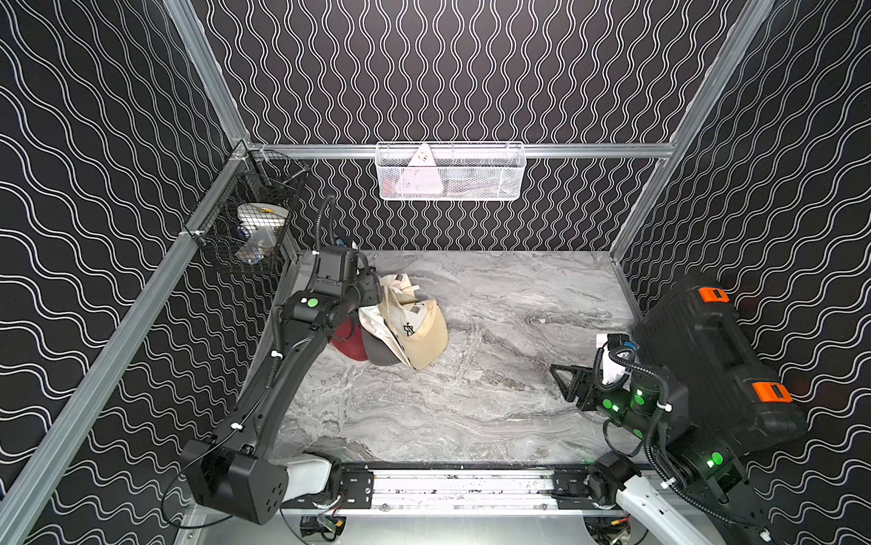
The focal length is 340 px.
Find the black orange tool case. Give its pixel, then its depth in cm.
(699, 324), 75.6 cm
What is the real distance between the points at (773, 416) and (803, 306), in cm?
20.4
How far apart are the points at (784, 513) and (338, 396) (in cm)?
96.9
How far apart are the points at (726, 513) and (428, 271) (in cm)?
91.5
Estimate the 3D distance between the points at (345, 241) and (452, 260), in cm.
59.6
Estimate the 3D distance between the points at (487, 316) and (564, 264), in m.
0.371
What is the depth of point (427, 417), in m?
0.866
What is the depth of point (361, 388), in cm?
91.3
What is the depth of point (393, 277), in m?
1.002
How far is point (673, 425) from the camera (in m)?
0.486
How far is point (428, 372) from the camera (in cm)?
93.9
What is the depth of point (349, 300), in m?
0.598
